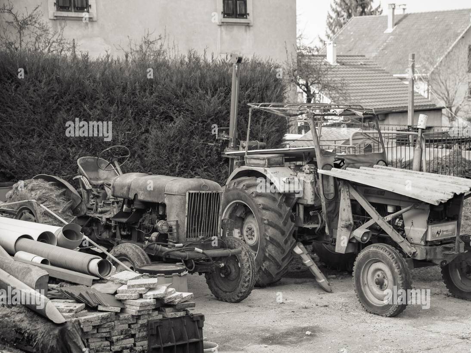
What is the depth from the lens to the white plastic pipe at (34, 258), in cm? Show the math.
Edges: (14, 253), (50, 262)
Real size across the view ≈ 36.7 cm
Size in pixels = √((50 − 14)² + (262 − 253)²) = 37 px
Focal length ≈ 670 px
Depth = focal length × real size / size in pixels = 670 × 36.7 / 37 = 664.6 cm
